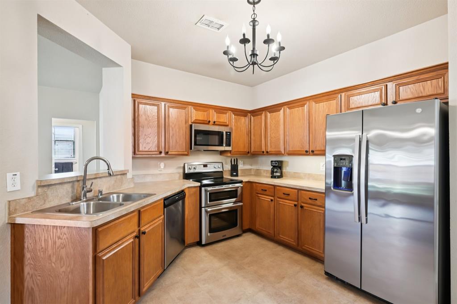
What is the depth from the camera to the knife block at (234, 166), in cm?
404.5
